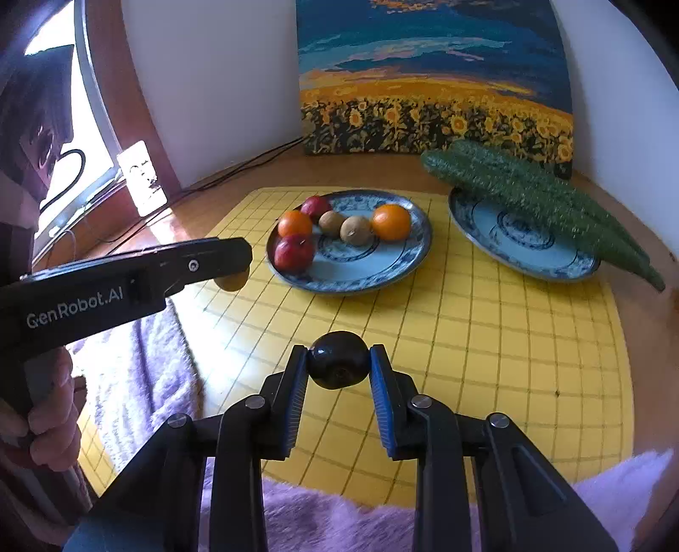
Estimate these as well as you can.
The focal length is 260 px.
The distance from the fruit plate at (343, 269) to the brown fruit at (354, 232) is 3 centimetres.
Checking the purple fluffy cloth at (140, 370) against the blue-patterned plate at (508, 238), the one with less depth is the purple fluffy cloth.
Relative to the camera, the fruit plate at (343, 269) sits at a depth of 21 centimetres.
